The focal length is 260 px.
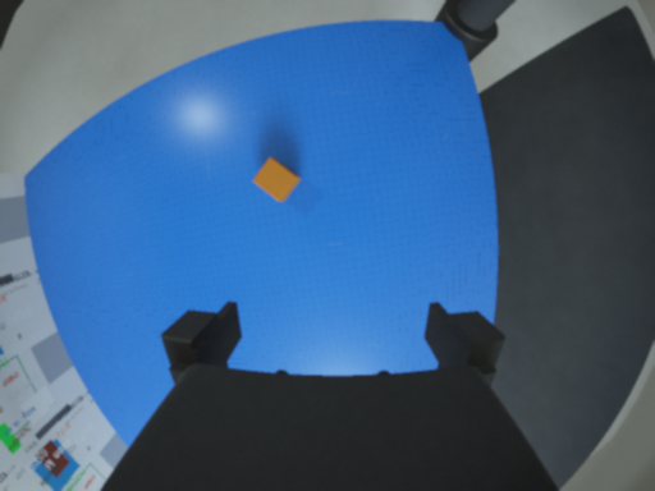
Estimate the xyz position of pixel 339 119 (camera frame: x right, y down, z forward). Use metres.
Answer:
(0.014, -0.148, 0.276)

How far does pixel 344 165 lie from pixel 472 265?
0.694 ft

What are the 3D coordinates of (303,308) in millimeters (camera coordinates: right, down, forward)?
(-31, 82, 324)

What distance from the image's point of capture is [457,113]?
26.7 centimetres

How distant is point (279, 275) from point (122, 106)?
375 mm

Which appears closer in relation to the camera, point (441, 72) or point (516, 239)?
point (441, 72)

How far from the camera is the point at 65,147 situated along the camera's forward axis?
28.6cm

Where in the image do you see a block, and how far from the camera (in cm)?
(276, 179), 26.3 cm

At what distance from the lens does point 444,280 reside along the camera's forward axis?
310mm

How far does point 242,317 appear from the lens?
33.0 centimetres

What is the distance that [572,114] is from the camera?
263 millimetres

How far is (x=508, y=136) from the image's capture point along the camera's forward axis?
0.48 meters

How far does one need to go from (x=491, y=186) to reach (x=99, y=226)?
23.86 inches

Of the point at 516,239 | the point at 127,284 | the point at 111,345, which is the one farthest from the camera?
the point at 516,239

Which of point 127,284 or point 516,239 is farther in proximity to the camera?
point 516,239

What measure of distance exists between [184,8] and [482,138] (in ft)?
4.77

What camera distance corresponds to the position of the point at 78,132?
280 millimetres

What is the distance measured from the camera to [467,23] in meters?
0.22
